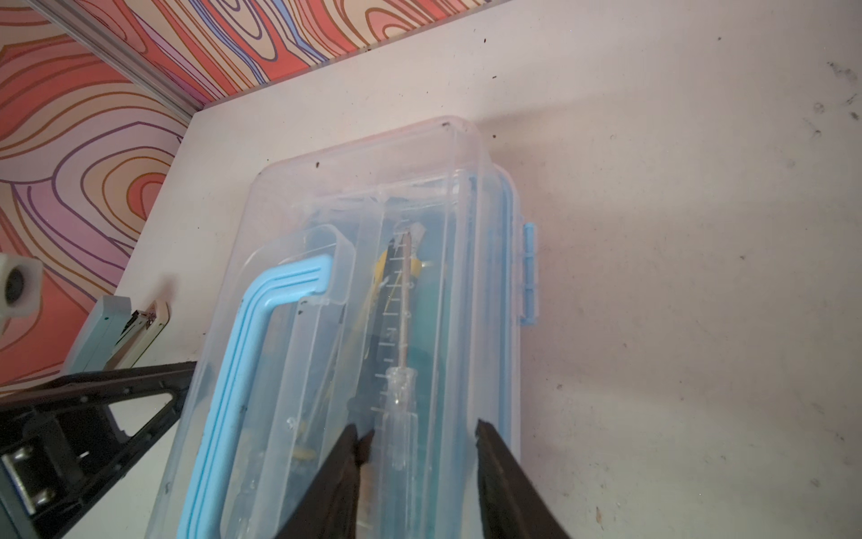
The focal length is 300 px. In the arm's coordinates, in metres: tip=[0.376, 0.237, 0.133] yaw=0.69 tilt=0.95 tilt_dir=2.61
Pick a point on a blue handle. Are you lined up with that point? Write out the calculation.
Blue handle: pixel (285, 283)
Going straight down, the gripper lands at: (436, 434)
Offset right in the image ~ -0.071 m
Offset up in the image ~ 0.061 m
Image right, in the arm's axes = (cos(yaw), sin(yaw)) = (cos(0.69), sin(0.69)) = (0.771, 0.637)
Image up, in the arm's axes = (-sin(yaw), cos(yaw)) = (-0.637, 0.771)
Move = offset right * image right + offset up * image up = -0.071 * (0.771, 0.637) + 0.061 * (-0.637, 0.771) = (-0.094, 0.002) m
Goal = tip + move = (0.376, 0.237) + (-0.094, 0.002) = (0.282, 0.239) m
Distance to move = sqrt((-0.094)**2 + 0.002**2) = 0.094 m
Lined up (within 0.02 m)? 0.094 >= 0.02, so no
